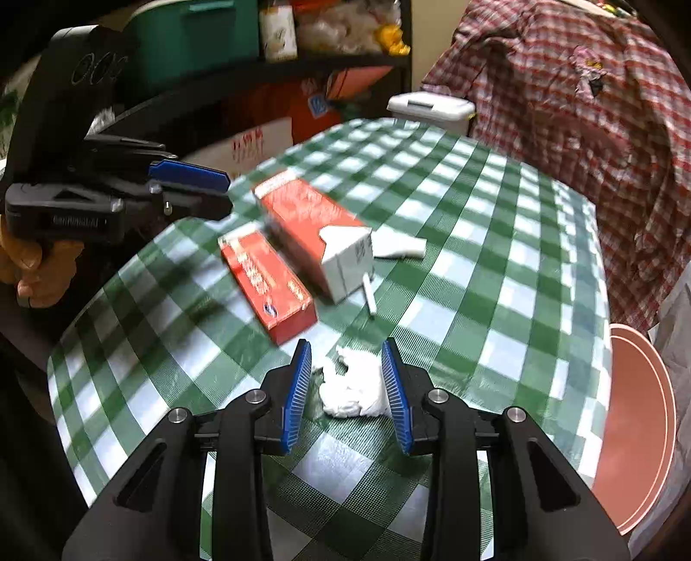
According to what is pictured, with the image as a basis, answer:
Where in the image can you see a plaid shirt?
(582, 129)

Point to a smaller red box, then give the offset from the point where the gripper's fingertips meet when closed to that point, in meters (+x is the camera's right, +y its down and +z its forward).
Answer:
(268,284), offset (-0.051, -0.036, 0.039)

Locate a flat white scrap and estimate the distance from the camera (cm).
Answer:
(397, 248), 21.3 cm

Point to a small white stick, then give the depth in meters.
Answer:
(369, 296), 0.176 meters

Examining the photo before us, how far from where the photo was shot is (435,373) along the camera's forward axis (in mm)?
150

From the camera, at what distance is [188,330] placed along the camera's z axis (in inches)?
6.87

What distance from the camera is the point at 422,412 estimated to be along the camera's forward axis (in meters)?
0.073

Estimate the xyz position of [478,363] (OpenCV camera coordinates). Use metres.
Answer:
(0.086, 0.052, 0.151)

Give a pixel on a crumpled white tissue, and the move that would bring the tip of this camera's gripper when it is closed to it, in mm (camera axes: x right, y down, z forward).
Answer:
(354, 383), offset (4, 14, -4)

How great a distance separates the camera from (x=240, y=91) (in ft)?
0.984

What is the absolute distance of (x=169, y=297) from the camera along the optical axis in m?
0.196

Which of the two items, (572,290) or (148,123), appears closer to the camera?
(572,290)

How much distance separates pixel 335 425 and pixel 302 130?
1.920ft

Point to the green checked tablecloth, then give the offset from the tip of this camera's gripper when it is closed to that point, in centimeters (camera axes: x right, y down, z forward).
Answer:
(496, 258), offset (13.4, -5.8, 8.1)

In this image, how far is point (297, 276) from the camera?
20.7 centimetres

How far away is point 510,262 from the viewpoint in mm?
207

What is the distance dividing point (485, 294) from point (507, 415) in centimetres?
13.9

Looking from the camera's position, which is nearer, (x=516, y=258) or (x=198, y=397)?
(x=198, y=397)

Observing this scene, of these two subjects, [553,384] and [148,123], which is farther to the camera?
[148,123]

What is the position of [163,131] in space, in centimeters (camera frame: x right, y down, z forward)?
(-29.3, -24.4, 29.9)

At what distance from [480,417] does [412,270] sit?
145 mm

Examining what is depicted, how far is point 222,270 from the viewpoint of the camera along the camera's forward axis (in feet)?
0.704

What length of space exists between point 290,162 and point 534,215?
0.335 metres
